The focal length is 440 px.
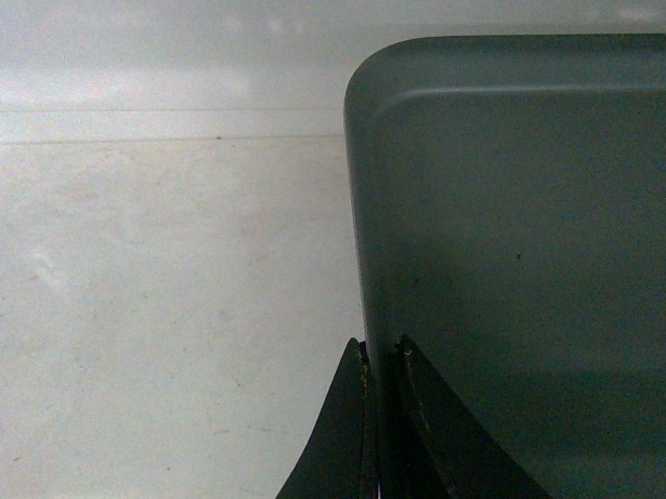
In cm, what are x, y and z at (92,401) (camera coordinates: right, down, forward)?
(-10.2, 6.5, 18.4)

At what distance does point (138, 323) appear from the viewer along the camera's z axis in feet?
0.681

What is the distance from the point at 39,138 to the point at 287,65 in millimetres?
172

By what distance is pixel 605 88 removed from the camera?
0.158 metres

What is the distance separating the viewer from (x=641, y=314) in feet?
0.368

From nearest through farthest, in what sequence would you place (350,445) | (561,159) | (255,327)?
(350,445), (561,159), (255,327)

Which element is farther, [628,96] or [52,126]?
[52,126]

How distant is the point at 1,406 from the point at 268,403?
0.111 metres

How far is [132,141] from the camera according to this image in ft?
0.962

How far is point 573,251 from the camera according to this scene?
0.401 ft

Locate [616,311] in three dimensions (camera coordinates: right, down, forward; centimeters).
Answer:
(7.4, 1.6, 11.2)

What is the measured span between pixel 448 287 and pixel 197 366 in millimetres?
129

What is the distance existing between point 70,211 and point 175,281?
0.087m

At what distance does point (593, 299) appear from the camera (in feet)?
0.374

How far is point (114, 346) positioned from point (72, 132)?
169mm

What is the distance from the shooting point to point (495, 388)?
99mm

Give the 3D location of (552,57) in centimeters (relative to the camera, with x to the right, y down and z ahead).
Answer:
(7.7, -6.8, 15.3)

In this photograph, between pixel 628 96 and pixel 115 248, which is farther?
pixel 115 248

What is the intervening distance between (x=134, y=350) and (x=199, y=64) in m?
0.172

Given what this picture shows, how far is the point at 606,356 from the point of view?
105 millimetres

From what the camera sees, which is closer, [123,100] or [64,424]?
[64,424]

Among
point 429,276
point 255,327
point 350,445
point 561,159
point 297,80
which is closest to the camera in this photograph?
point 350,445

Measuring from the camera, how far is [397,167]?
138 mm
